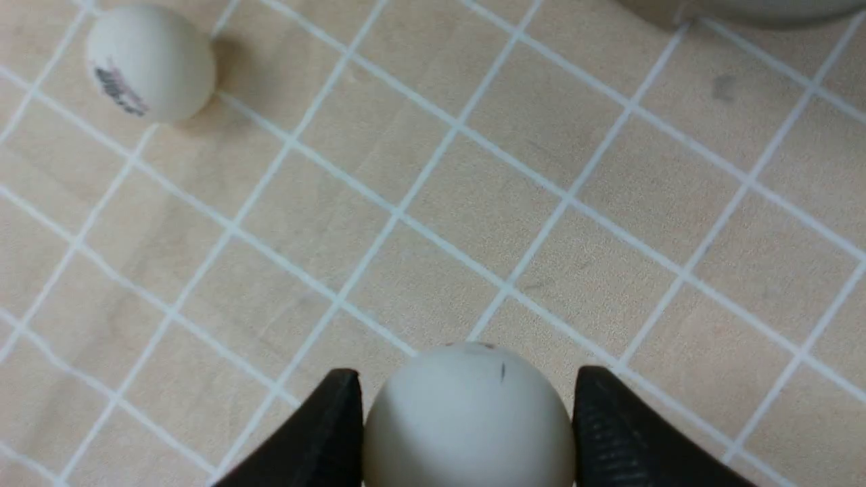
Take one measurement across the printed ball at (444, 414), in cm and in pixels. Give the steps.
True span ≈ 3.5 cm
Edge pixels: (369, 414), (567, 414)
Span in pixels = 567 − 369 = 198 px
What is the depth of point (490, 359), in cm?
10.8
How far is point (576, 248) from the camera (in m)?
0.221
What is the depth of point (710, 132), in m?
0.218
